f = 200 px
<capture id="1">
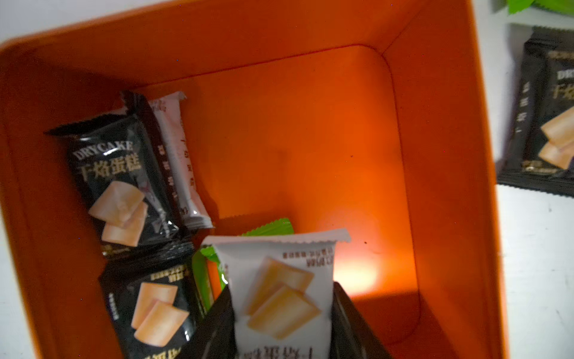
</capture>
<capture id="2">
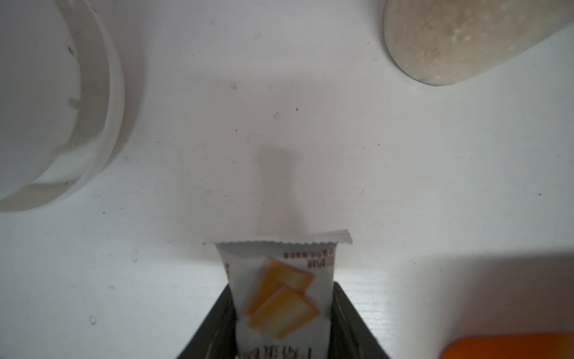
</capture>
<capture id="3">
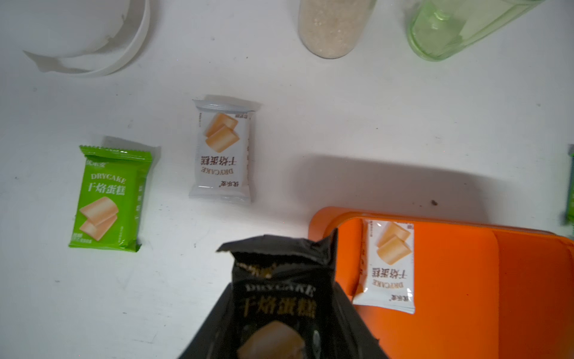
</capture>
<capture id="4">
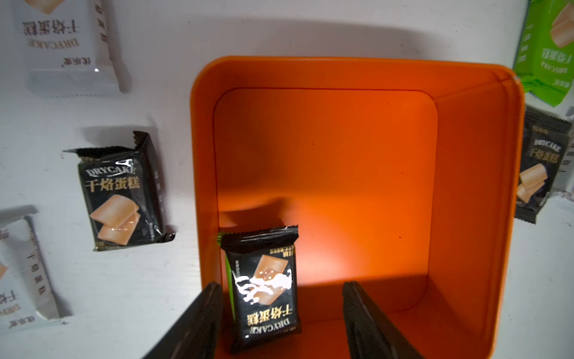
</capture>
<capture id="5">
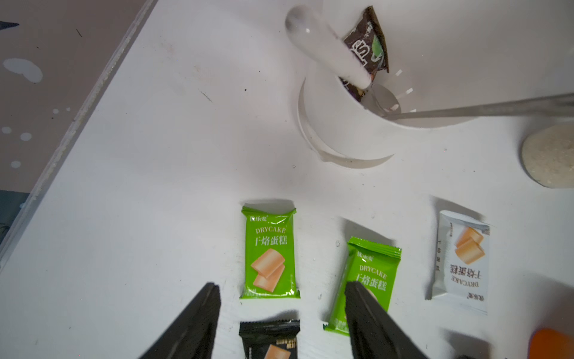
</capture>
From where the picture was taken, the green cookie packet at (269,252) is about 18 centimetres away.
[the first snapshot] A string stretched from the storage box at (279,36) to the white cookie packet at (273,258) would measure 10 centimetres.
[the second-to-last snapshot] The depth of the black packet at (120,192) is 13 centimetres.
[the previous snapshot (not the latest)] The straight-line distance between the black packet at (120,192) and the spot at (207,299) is 10 centimetres.
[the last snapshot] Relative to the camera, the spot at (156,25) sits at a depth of 23 centimetres.
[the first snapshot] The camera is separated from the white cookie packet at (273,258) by 7 centimetres.
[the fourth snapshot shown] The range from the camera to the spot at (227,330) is 14 centimetres.
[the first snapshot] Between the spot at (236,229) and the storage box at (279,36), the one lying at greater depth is the spot at (236,229).
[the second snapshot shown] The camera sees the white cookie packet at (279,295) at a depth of 7 centimetres.
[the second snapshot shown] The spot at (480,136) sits 11 centimetres from the camera.
